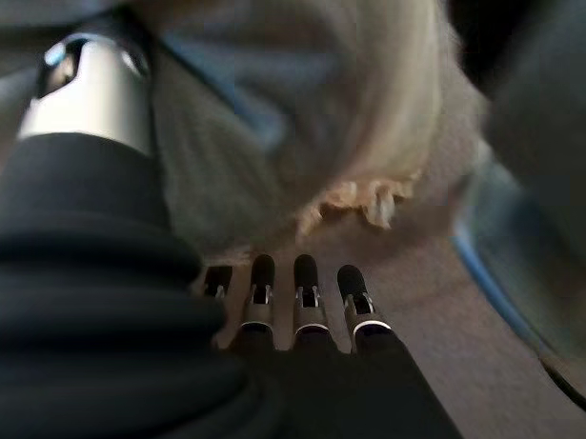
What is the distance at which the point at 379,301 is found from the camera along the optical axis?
0.408m

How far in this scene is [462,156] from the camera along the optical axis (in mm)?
348

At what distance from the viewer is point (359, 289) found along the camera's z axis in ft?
0.443

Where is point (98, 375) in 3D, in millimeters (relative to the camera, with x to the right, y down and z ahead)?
(-29, 23, 45)

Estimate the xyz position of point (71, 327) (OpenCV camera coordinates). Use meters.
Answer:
(-0.033, 0.016, 0.044)

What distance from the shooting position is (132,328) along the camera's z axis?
0.049 m

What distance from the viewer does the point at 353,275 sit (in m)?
0.148

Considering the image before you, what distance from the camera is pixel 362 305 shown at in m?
0.125

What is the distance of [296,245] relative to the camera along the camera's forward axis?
430 millimetres

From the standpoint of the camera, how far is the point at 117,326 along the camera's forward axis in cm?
4.8

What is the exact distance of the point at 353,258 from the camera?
408mm

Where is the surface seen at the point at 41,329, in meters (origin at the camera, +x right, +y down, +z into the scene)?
(-0.036, 0.016, 0.042)
